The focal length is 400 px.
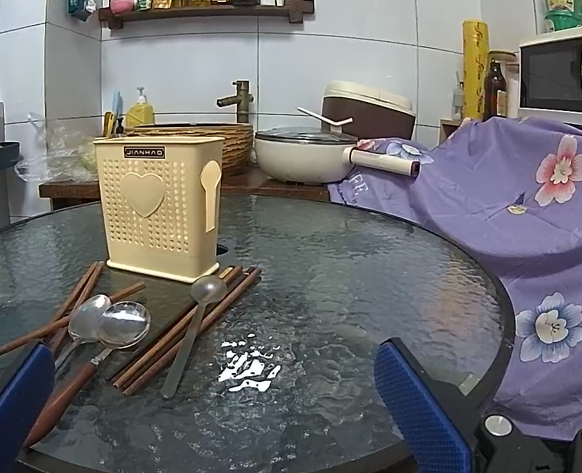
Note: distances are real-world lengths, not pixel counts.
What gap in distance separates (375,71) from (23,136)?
3.979 feet

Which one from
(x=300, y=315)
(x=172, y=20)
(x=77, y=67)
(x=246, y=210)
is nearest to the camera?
(x=300, y=315)

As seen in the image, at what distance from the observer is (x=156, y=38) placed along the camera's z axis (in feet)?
4.164

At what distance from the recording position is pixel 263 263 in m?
0.507

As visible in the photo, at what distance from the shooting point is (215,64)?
4.314 ft

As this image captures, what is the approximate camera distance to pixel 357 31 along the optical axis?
1303 mm

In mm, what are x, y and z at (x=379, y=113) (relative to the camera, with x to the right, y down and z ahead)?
(281, -368, 1153)

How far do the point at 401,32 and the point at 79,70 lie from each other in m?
1.169

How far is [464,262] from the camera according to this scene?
54.0 centimetres

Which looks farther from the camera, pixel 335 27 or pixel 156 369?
pixel 335 27

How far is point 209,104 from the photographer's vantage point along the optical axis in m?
1.357

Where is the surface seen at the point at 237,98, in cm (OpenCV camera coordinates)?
(-16.9, -46.0, 126.1)

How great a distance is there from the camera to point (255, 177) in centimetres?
112.0

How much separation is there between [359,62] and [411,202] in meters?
0.689

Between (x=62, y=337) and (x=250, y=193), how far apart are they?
0.719 m

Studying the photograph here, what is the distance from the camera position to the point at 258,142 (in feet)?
3.406

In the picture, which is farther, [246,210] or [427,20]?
[427,20]

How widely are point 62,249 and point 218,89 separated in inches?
39.63

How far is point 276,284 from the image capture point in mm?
448

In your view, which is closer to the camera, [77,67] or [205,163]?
[205,163]

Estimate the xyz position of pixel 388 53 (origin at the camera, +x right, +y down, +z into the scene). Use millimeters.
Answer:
(384, -660, 1332)

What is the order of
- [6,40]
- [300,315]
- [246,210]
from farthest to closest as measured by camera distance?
[6,40] > [246,210] > [300,315]

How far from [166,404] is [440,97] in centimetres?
147.0
